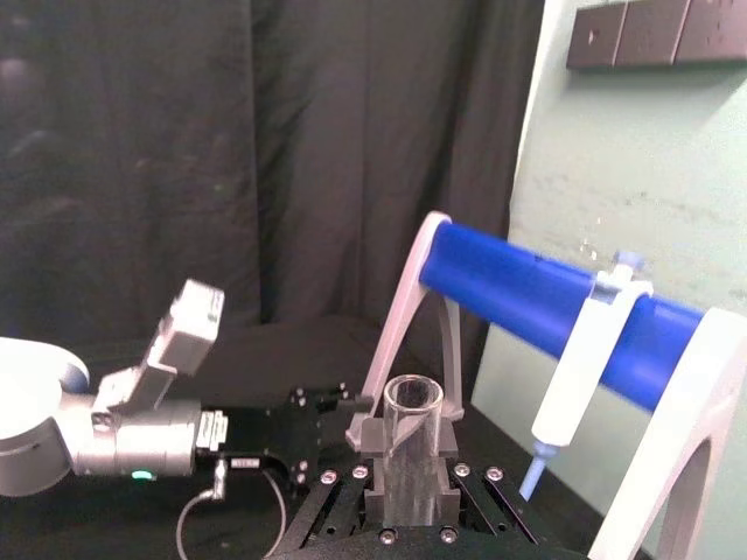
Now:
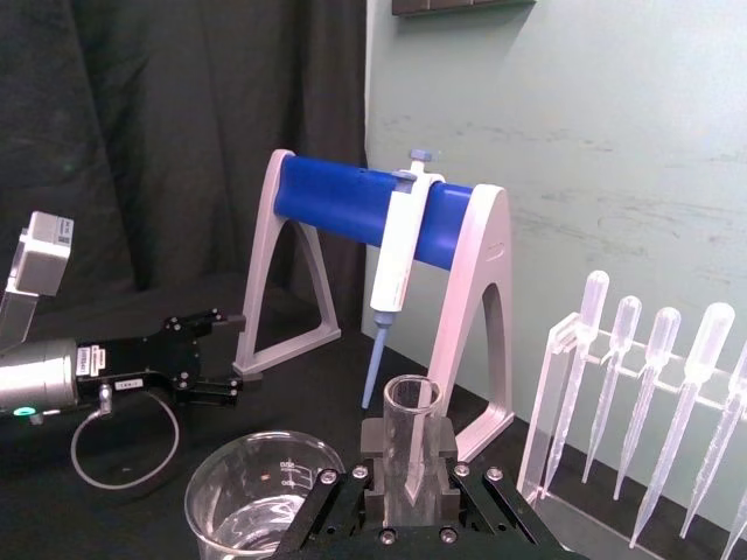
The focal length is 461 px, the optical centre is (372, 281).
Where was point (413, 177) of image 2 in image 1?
[618, 289]
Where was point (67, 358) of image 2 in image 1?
[190, 426]
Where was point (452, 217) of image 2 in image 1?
[664, 345]
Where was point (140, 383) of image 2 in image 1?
[256, 463]
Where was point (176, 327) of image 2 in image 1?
[301, 401]
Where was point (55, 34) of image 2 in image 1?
[233, 77]
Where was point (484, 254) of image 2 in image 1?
[710, 406]
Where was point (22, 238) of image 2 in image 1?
[172, 310]
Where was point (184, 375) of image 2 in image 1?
[303, 465]
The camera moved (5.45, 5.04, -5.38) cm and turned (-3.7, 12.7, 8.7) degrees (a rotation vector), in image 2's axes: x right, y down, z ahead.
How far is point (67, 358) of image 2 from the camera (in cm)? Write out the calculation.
Same point in image 1: (190, 426)
Lens distortion: small
Without the rotation = (190, 426) rotated by (3.7, -12.7, -8.7) degrees = (90, 445)
Parallax in y = 445 − 358 = 87 px
Pixels from centre = 445 − 281 = 164 px
Depth = (focal length × move down − pixels from centre × move ahead) ÷ parallax = (461 × 5.04 − 164 × (-5.38)) ÷ 87 = (2323.44 − (-882.32)) ÷ 87 = 3205.76 ÷ 87 = 36.8 cm
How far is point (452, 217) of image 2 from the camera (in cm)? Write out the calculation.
Same point in image 1: (664, 345)
Lens distortion: small
Without the rotation = (664, 345) rotated by (3.7, -12.7, -8.7) degrees = (539, 277)
Parallax in x = 539 − 452 = 87 px
Pixels from centre = 539 − 372 = 167 px
Depth = (focal length × move right − pixels from centre × move ahead) ÷ parallax = (461 × 5.45 − 167 × (-5.38)) ÷ 87 = (2512.45 − (-898.46)) ÷ 87 = 3410.91 ÷ 87 = 39.2 cm
